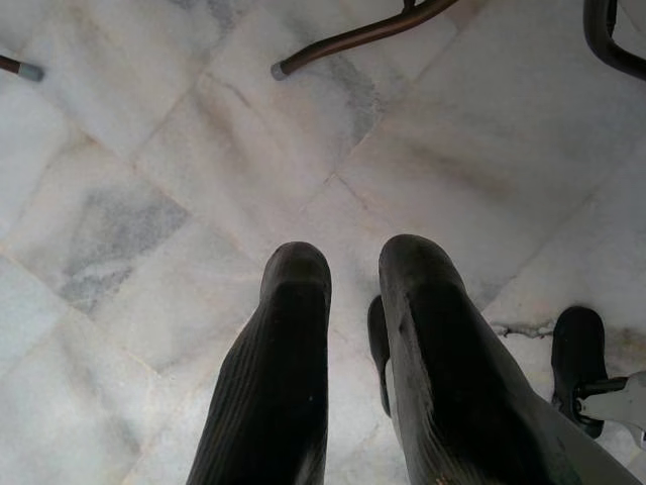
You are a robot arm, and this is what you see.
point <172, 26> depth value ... 0.708 m
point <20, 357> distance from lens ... 0.704 m
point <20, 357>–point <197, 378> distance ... 0.317 m
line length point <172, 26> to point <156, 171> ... 0.256 m
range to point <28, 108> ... 0.724 m
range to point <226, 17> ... 0.701 m
